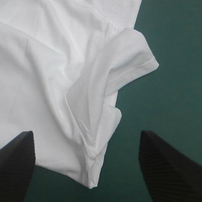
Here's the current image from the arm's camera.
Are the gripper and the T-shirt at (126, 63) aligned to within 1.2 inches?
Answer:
No.
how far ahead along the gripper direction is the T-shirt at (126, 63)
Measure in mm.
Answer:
192 millimeters.
